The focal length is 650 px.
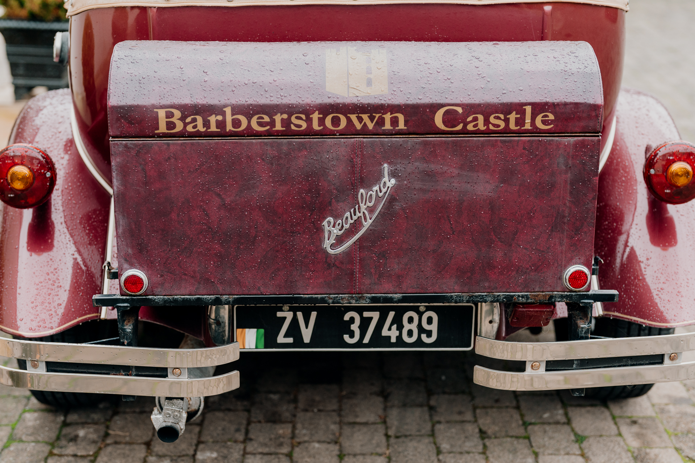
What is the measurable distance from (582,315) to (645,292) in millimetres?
348

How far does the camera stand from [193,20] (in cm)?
238

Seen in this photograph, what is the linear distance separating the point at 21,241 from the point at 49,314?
359 millimetres

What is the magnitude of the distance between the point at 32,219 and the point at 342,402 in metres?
1.70

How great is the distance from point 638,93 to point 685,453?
176 cm

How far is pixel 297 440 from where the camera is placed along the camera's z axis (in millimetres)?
3031

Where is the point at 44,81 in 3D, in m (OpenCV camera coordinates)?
(-3.25, -1.60, 6.95)

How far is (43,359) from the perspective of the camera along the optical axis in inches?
92.7

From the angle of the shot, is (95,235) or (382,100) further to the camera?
(95,235)

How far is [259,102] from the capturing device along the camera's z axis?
2080 mm

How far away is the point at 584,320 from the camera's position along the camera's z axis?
94.6 inches

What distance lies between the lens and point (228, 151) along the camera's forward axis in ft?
6.93

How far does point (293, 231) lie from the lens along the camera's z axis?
2193 mm

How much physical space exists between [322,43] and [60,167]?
4.39 feet

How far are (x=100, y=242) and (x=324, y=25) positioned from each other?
1.25 m

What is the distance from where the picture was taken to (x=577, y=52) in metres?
2.18

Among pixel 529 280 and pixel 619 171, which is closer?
pixel 529 280

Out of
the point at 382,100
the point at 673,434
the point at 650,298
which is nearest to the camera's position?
the point at 382,100

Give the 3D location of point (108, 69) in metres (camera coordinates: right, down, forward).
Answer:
(-0.92, -0.62, 2.49)

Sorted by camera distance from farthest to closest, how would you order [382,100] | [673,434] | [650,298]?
[673,434] → [650,298] → [382,100]

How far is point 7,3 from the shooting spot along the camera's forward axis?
6.66 metres

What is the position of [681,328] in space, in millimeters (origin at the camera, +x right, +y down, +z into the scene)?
(1597, 466, 3098)
